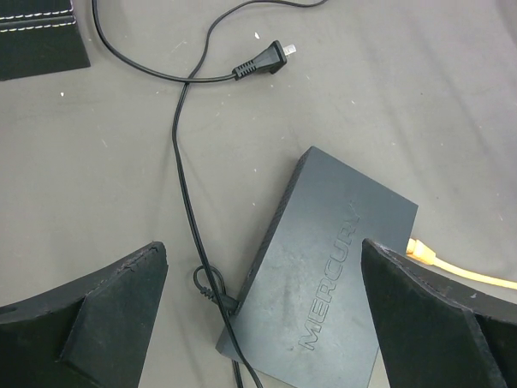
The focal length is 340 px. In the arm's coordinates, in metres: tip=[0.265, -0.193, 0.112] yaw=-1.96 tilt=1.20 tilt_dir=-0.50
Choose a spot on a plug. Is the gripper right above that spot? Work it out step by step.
Plug: at (270, 60)
Going straight down, the gripper lands at: (229, 274)
Error right in the picture ~ 0.023 m
Error up in the picture ~ 0.165 m
Picture right, in the arm's axes = (cos(yaw), sin(yaw)) = (cos(-1.96), sin(-1.96)) = (-0.379, -0.925)
Picture up, in the arm's axes = (-sin(yaw), cos(yaw)) = (0.925, -0.379)
Move = error right * picture right + error up * picture up = 0.023 * (-0.379, -0.925) + 0.165 * (0.925, -0.379) = (0.144, -0.084) m
Target = tip + move = (0.265, -0.193) + (0.144, -0.084) = (0.409, -0.277) m
Length of the move = sqrt(0.144**2 + (-0.084)**2) = 0.167 m
Lined up (within 0.02 m)? 0.167 >= 0.02, so no
